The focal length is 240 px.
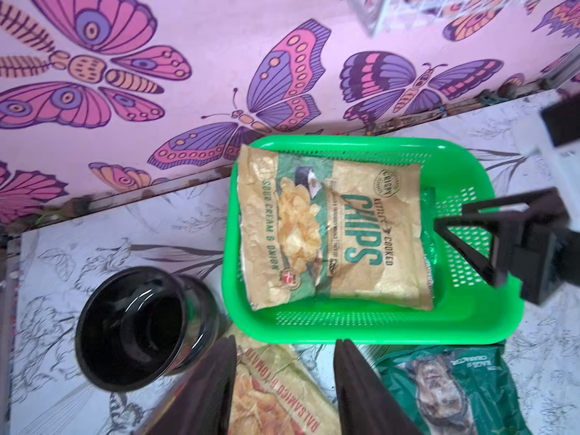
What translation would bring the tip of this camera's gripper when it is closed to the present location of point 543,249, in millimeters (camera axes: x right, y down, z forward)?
(184, -27, 82)

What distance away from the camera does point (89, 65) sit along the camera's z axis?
258mm

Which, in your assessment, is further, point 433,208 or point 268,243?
point 433,208

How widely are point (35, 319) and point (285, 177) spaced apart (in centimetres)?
42.3

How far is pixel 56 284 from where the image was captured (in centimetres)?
37.8

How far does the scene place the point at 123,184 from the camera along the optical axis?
1.434 ft

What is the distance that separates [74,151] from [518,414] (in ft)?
2.279

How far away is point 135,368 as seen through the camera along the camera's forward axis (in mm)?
227

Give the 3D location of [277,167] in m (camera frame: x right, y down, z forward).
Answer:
(-0.019, -0.068, 0.351)

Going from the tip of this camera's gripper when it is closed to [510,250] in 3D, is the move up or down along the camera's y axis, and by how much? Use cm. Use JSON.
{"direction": "up", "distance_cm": 2.5}

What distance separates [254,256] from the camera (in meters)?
0.310

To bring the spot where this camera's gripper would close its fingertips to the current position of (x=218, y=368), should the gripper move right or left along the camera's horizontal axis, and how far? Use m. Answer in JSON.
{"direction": "left", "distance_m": 0.021}

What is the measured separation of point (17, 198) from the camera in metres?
0.388

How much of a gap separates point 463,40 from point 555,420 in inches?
21.19

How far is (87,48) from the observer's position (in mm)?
244

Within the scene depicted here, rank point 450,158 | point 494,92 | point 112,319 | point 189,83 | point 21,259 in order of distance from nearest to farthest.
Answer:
point 112,319
point 189,83
point 450,158
point 21,259
point 494,92

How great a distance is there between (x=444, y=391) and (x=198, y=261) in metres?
0.401

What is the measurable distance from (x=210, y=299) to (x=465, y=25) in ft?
1.675

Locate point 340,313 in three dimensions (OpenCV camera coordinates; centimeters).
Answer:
(7.0, 12.5, 34.2)

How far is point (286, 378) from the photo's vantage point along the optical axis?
33.2cm

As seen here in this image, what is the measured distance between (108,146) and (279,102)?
263mm

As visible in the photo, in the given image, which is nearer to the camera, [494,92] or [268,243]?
[268,243]

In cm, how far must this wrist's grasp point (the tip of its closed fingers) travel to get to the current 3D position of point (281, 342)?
19.5

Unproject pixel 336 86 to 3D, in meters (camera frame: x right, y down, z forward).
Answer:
(0.074, -0.197, 0.388)

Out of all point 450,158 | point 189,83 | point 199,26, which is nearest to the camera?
point 199,26

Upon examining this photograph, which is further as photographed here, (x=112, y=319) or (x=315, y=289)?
(x=315, y=289)

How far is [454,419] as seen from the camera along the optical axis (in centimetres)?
33.5
